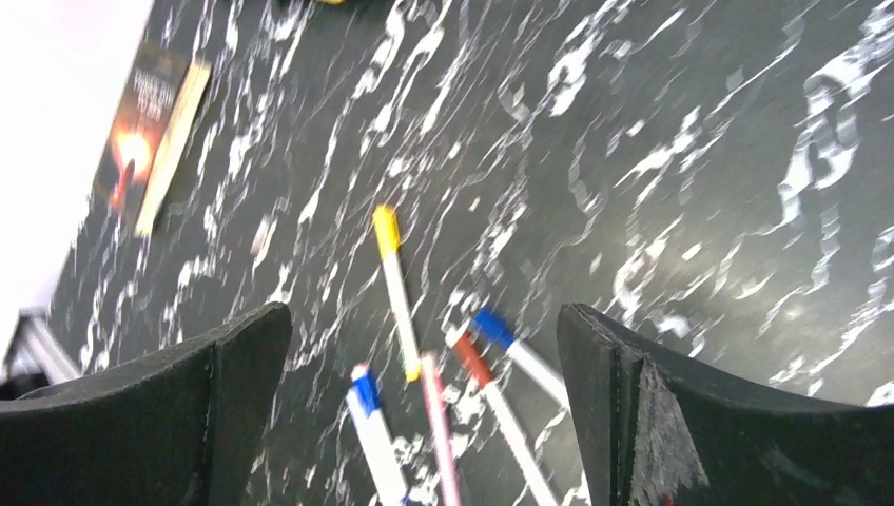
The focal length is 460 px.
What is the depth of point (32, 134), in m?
0.560
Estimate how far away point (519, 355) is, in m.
0.324
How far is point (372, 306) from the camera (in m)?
0.392
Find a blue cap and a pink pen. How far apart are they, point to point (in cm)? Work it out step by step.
Blue cap: at (491, 326), depth ~ 33.5 cm
Pink pen: at (426, 361), depth ~ 35.9 cm
Gap in the image plane ~ 5.8 cm
Depth gap = 35.9 - 33.5 = 2.4 cm
Distance = sqrt(gap in the image plane**2 + depth gap**2) = sqrt(5.8**2 + 2.4**2) = 6.3 cm
